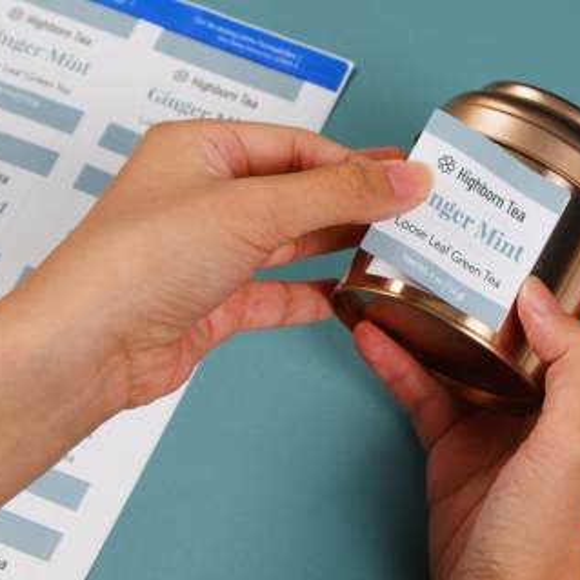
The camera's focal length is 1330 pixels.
> Farther one, the tin lid at pixel [553, 140] or pixel [133, 466]? Reply in plain English.
Between the tin lid at pixel [553, 140] and pixel [133, 466], the greater distance from the camera belongs to pixel [133, 466].
> Find the distance between the copper colored tin at pixel [559, 264] and the camera. Reply in plain English.
The copper colored tin at pixel [559, 264] sits 0.419 m from the camera.
> How far is the label on tin at pixel [470, 222] from where the picture was taken? Reply in plain English.
In this image, the depth of the label on tin at pixel [470, 222] is roughly 0.409 m.
